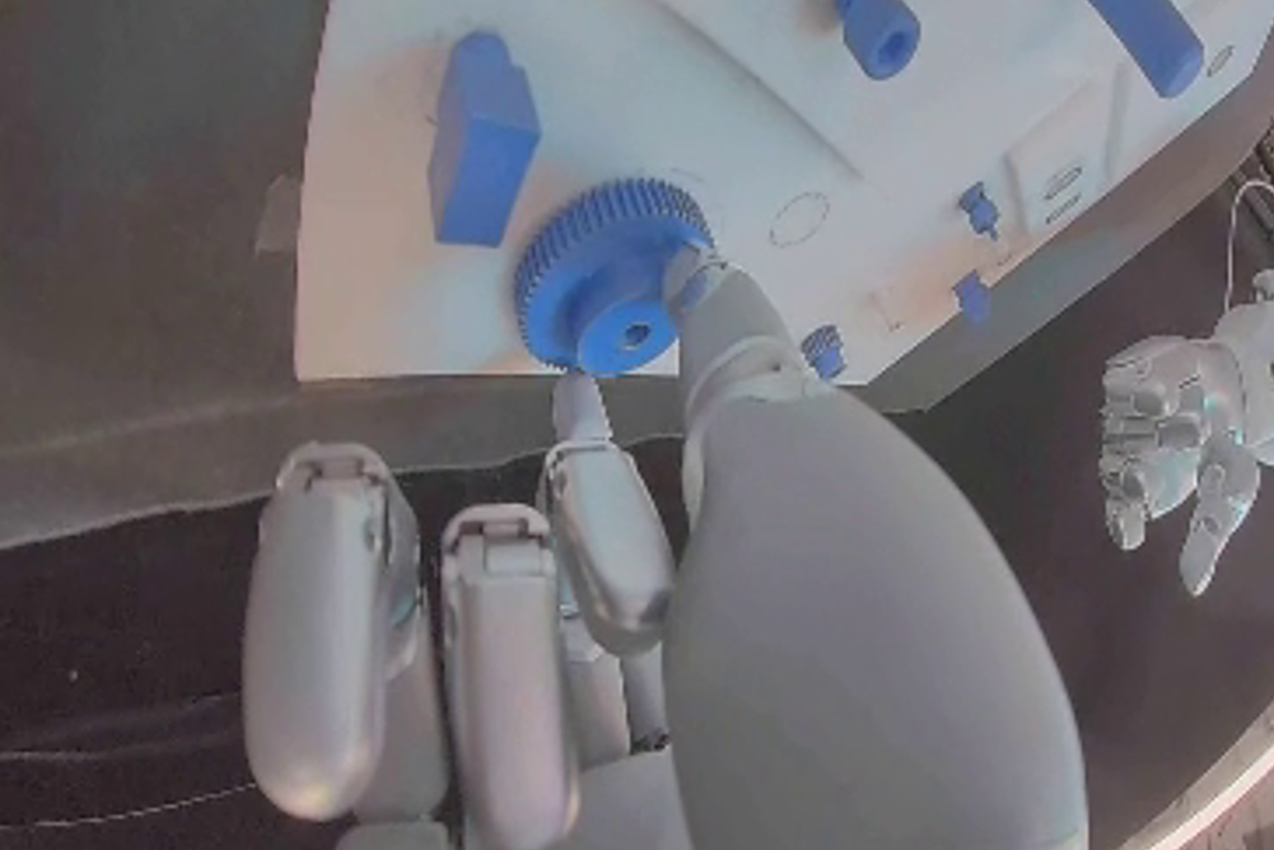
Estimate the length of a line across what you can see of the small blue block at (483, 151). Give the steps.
Physical span ~ 3.2 cm
Edge pixels: (471, 247), (498, 35)
Apparent span = sqrt((498 - 471)**2 + (247 - 35)**2) = 214 px
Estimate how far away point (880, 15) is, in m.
0.07
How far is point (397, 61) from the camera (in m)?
0.06
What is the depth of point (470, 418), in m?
0.17
